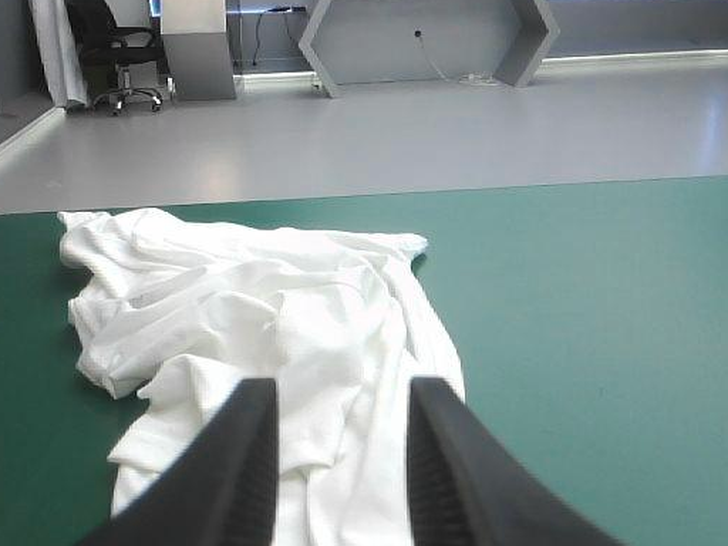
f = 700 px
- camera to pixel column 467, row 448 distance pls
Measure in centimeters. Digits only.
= 9.2
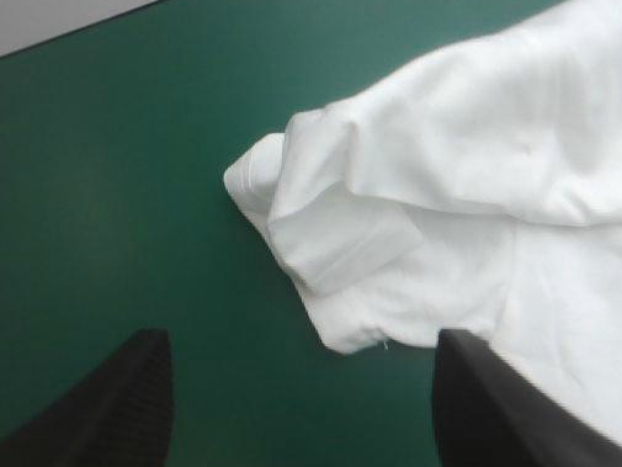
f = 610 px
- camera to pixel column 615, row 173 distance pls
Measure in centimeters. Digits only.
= 24.4
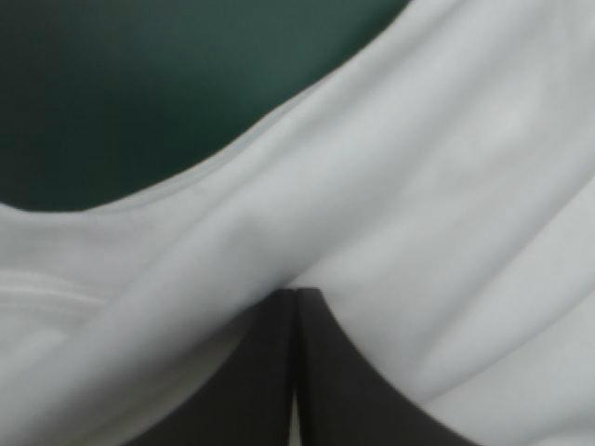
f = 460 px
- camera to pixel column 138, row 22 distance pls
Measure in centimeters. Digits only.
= 9.8
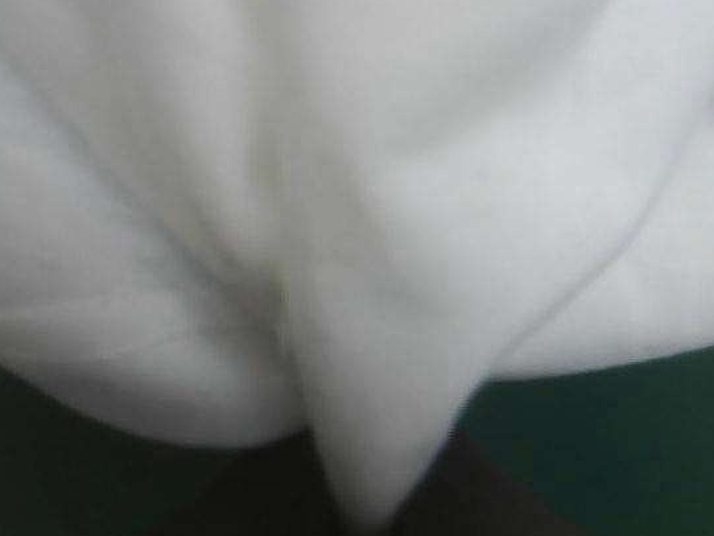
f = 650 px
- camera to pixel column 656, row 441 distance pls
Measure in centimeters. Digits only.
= 12.3
